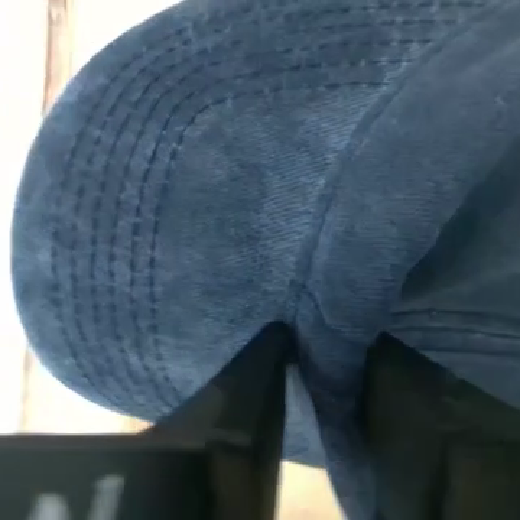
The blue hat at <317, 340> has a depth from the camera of 9.3 cm.
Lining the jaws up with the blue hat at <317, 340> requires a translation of 0.2 cm left and 1.0 cm up.
